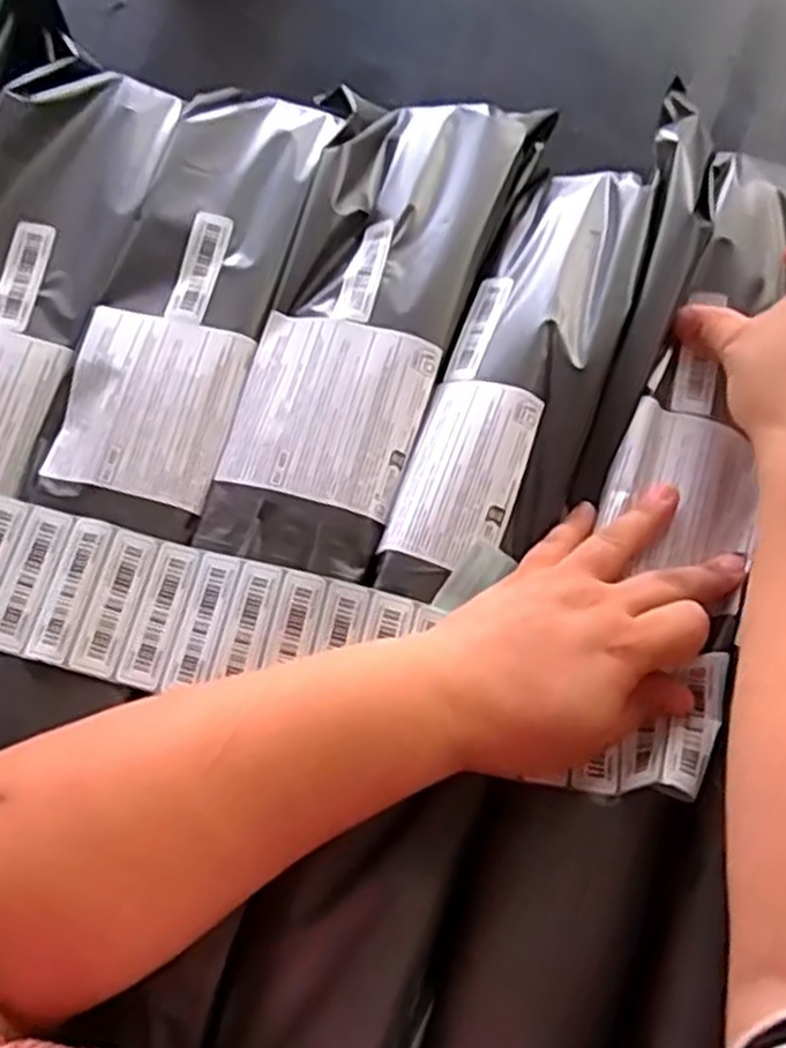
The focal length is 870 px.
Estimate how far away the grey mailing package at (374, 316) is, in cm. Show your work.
Opposite edges: (452, 105), (264, 561)
True size ≈ 26.5 cm
Apparent size = √((452 − 264)² + (561 − 105)²) = 493 px
Distance from the camera = focal length × true size ÷ apparent size = 870 × 26.5 ÷ 493 = 46.8 cm
